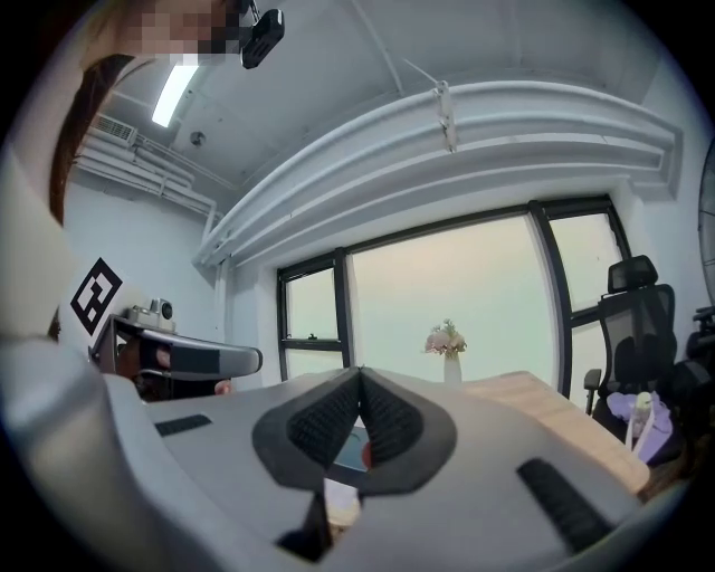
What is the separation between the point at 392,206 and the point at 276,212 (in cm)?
92.4

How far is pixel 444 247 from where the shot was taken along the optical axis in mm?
1245

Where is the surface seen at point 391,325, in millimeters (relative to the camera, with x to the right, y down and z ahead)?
(256, 334, 1362)

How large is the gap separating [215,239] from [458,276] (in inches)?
91.50

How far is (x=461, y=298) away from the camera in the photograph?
113.9 cm

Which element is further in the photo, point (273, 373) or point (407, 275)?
point (273, 373)

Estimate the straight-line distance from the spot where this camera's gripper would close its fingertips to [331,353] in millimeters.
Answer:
1583

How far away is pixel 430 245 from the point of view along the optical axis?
1.297 m

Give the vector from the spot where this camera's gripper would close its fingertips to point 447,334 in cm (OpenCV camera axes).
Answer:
(35.4, 14.5, 51.2)

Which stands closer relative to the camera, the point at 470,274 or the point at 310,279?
the point at 470,274

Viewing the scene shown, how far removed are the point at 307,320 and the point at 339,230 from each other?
3.392 ft

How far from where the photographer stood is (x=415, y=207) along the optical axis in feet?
3.404

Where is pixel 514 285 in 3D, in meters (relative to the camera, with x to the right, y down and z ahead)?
(1.109, 0.000, 0.968)

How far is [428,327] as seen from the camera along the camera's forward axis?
1.224 m

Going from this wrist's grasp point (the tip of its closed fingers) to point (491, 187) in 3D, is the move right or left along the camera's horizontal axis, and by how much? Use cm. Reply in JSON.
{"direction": "right", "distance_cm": 82.8}

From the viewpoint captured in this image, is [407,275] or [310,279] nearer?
[407,275]

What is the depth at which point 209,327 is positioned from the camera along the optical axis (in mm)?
1824

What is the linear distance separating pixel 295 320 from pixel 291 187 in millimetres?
1401

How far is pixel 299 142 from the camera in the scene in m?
1.643

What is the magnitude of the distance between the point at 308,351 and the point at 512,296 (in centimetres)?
188.8

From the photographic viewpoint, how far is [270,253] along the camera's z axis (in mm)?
1707

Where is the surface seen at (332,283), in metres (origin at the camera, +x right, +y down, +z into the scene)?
(-0.283, -0.022, 1.666)

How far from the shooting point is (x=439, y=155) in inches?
33.22

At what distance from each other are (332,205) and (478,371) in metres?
1.732

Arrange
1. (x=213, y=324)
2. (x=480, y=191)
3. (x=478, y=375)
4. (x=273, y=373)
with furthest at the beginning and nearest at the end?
(x=213, y=324) → (x=273, y=373) → (x=478, y=375) → (x=480, y=191)

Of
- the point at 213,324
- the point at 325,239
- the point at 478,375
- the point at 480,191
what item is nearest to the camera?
the point at 480,191

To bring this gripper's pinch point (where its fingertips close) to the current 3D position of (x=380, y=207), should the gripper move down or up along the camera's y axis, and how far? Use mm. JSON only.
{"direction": "up", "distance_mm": 624}
